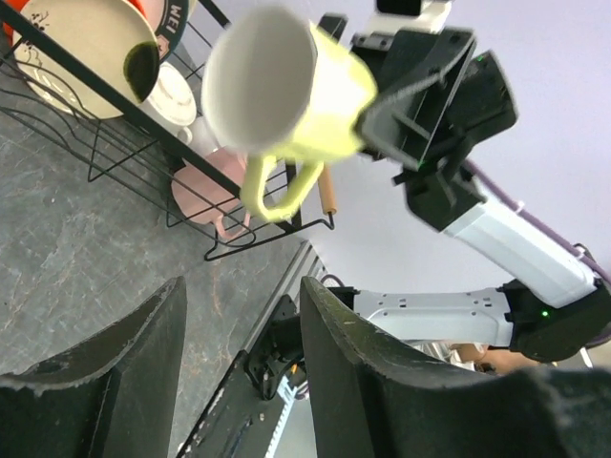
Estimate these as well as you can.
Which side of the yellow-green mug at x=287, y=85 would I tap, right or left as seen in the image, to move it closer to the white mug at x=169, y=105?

right

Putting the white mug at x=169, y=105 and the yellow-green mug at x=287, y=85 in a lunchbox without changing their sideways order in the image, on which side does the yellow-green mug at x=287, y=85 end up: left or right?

right

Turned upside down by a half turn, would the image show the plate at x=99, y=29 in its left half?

no

